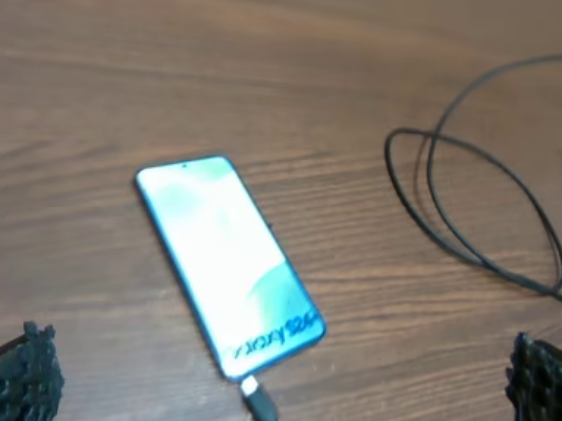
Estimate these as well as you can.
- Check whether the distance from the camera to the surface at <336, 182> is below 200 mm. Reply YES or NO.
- NO
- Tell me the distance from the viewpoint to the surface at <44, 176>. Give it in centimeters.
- It's roughly 31.3 cm from the lens.
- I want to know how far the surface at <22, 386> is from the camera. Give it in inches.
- Around 3.4 in.
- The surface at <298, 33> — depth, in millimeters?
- Approximately 549 mm.
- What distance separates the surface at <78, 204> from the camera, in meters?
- It's about 0.310 m away.
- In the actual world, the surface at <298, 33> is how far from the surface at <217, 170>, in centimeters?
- The distance is about 26.9 cm.
